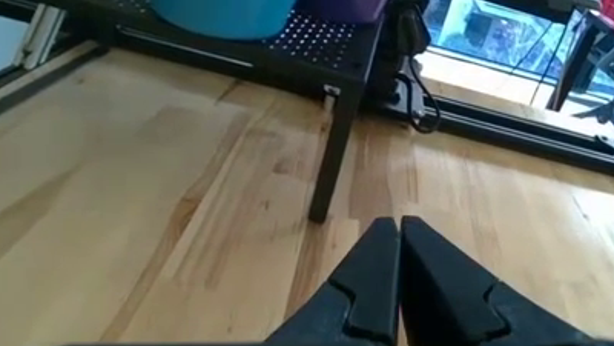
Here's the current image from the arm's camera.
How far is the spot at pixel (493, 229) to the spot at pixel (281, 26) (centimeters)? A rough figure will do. I get 27cm.
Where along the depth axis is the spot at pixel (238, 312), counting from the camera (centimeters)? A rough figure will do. Somewhere near 33cm.
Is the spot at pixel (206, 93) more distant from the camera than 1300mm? No
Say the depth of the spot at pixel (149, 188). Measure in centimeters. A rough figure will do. The depth is 42cm.
